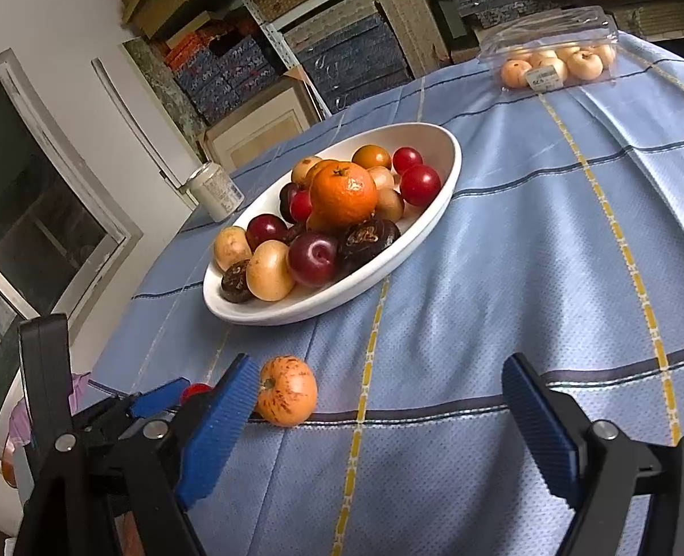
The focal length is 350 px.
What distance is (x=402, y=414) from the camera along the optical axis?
0.538 feet

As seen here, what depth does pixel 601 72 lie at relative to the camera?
25.6cm

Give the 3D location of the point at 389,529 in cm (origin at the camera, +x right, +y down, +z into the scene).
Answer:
(1.8, 11.2, 12.5)

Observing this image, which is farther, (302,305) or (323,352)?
(323,352)

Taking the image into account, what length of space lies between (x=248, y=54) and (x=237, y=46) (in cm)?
6.7

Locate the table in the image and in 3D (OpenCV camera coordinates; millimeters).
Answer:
[613, 244], at (149, -18, 151)

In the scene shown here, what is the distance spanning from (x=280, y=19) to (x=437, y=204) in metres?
1.35

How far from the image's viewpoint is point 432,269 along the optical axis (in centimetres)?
21.8

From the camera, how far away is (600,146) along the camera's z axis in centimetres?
20.2

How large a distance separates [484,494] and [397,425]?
5.7 cm

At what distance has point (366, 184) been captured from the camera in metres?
0.23

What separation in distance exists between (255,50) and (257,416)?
1544 millimetres

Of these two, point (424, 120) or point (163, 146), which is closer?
point (424, 120)

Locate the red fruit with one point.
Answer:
(194, 392)

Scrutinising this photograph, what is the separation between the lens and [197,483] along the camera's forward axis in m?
0.07

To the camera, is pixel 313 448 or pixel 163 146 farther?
pixel 163 146

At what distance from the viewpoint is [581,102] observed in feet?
0.83

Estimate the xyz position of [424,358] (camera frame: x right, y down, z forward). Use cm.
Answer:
(4.3, 4.3, 17.9)

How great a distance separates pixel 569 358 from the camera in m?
0.13
